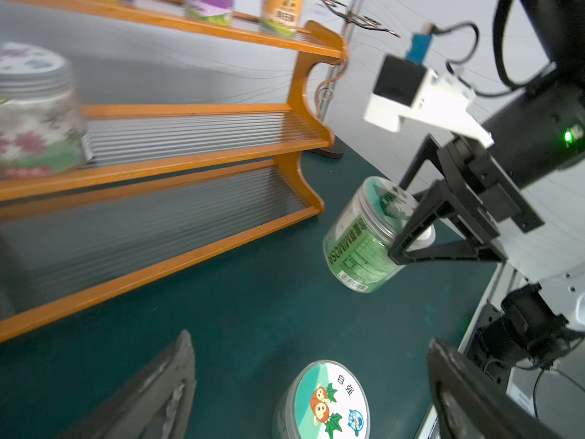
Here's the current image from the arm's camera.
Under 20 cm from my fingertips to the pink-flower jar at (24, 121)?
No
